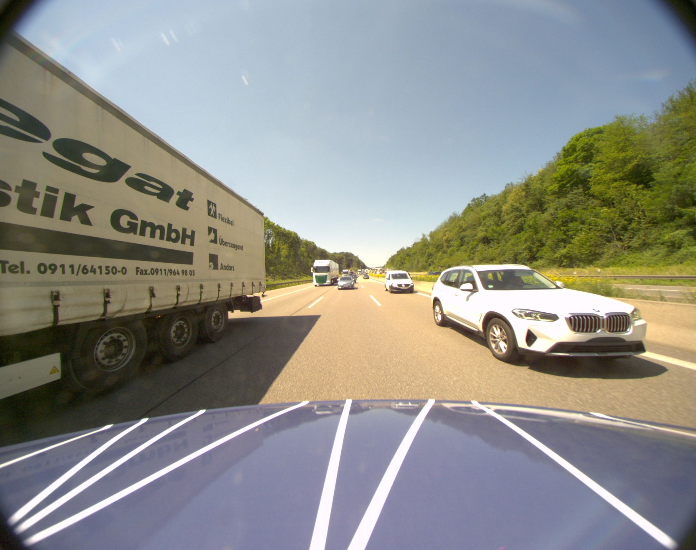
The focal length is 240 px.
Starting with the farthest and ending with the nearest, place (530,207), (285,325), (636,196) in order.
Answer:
(530,207), (636,196), (285,325)

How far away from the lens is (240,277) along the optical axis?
712 cm

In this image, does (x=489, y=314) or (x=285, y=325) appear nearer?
(x=489, y=314)

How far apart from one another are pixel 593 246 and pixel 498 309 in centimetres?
4145

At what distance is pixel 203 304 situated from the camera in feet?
17.4

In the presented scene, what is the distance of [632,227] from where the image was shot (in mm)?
30894

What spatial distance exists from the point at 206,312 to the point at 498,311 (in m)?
6.13

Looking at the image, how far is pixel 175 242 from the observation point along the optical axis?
4.53 metres

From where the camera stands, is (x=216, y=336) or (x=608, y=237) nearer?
(x=216, y=336)

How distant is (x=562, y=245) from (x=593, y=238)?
5.82m

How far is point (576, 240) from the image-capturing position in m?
34.4

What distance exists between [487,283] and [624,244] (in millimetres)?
38094

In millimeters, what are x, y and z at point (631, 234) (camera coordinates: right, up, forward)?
(35834, 5462, 31011)

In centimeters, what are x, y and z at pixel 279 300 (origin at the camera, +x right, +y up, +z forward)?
(-493, -161, 1722)

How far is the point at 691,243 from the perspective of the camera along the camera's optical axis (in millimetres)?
24319

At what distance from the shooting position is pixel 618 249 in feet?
101

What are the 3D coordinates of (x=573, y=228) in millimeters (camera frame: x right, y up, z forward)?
(34478, 7607, 37627)

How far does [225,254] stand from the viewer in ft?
20.8

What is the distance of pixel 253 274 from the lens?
8112 millimetres

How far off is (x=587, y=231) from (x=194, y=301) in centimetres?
4639

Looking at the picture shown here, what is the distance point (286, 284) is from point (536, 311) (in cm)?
4002

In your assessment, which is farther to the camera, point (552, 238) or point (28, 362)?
point (552, 238)

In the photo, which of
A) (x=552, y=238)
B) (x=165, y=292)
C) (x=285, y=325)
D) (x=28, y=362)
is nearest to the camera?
(x=28, y=362)
